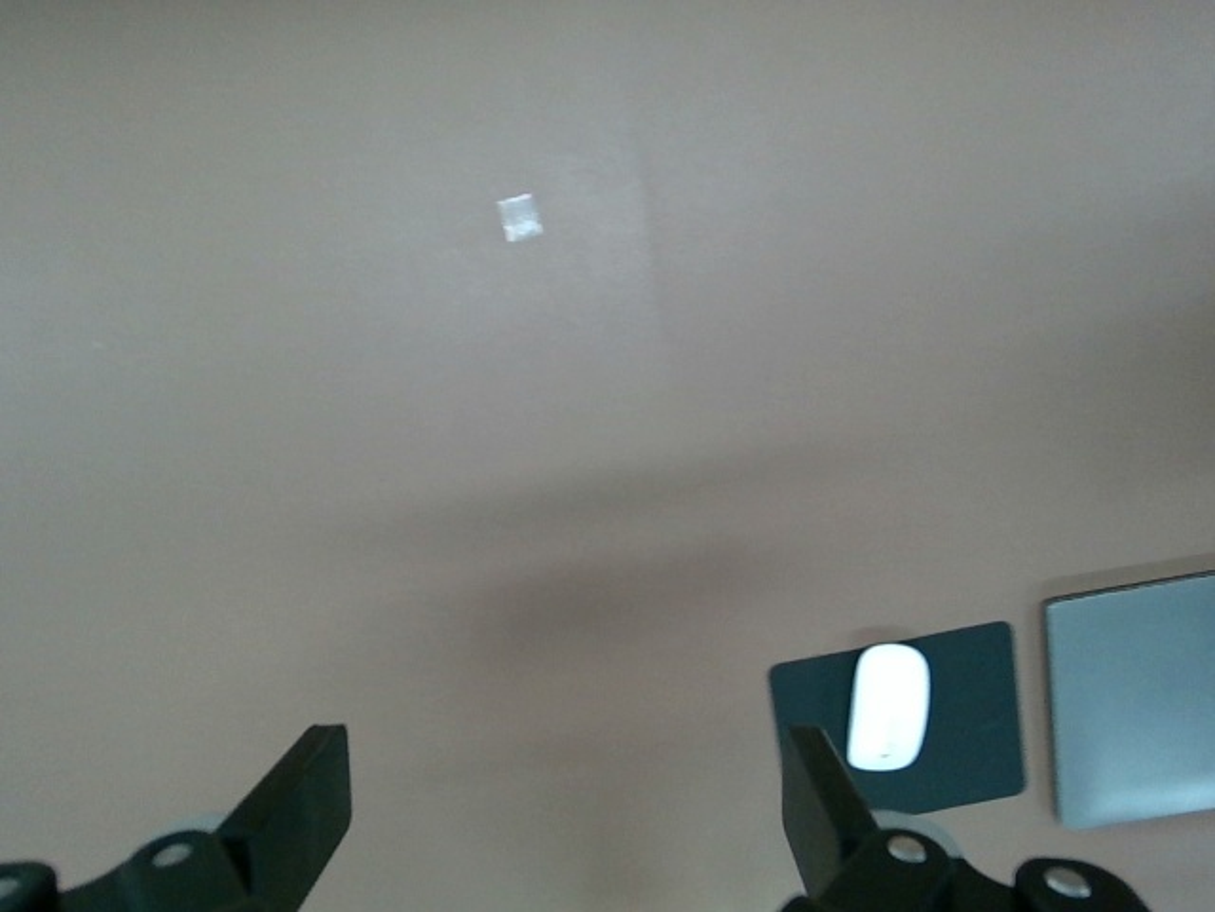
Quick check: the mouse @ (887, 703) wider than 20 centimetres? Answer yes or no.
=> no
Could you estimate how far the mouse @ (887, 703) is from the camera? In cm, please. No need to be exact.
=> about 59 centimetres
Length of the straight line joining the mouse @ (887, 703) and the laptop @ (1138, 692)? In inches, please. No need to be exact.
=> about 9 inches
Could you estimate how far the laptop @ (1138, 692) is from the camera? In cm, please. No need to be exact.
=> about 61 centimetres
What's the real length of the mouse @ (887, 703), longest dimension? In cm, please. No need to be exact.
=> about 11 centimetres
